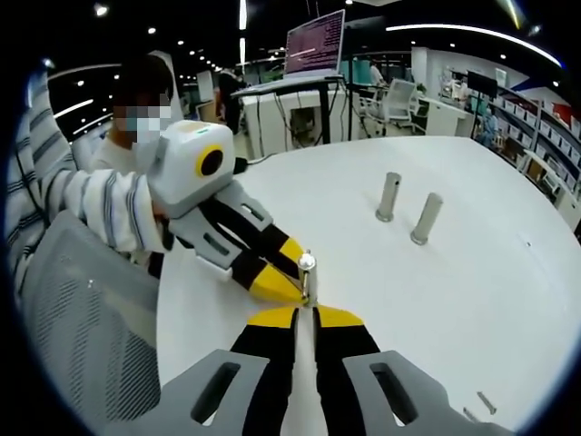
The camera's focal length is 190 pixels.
Operator: How far into the scene is the point at (239, 244), counting from the camera? [mm] Format: JSON
Robot: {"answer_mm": 156}
Operator: I want to know how far the point at (432, 88) is from the camera. [mm] Format: JSON
Robot: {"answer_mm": 3293}
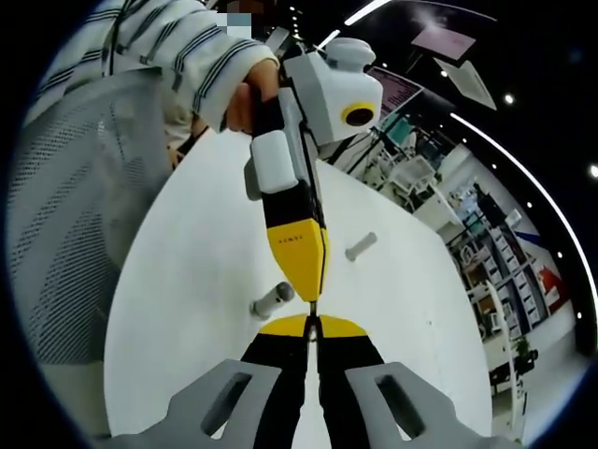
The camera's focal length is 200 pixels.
Operator: How far into the scene is the point at (316, 221), counting from the camera? [mm] Format: JSON
Robot: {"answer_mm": 108}
Operator: I want to know how far the point at (263, 91) is from the camera. [mm] Format: JSON
Robot: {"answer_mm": 111}
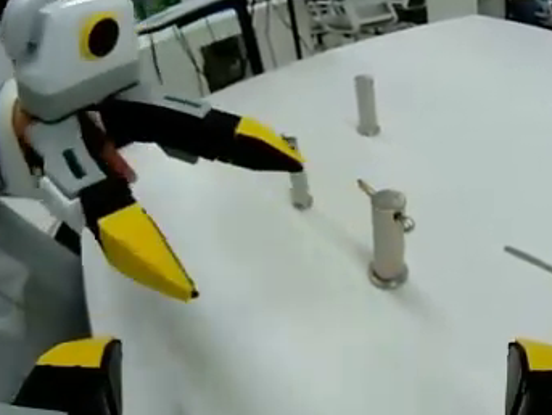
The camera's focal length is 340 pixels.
Operator: How far into the scene is the point at (20, 229), counting from the camera? [mm] Format: JSON
Robot: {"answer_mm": 258}
Operator: I want to know how far the point at (284, 388) is from the camera. [mm] Format: JSON
Robot: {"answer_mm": 172}
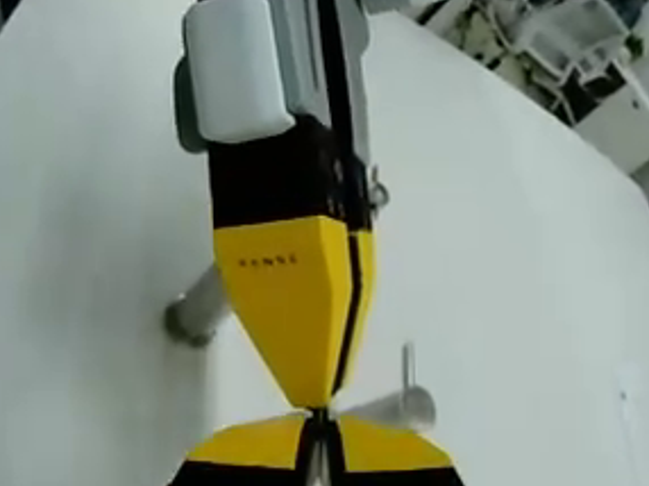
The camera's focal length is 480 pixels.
Operator: How far into the scene is the point at (602, 82), counting from the camera? [mm] Format: JSON
Robot: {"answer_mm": 3094}
Operator: I want to know how far the point at (629, 1) is from the camera. [mm] Format: JSON
Robot: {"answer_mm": 4483}
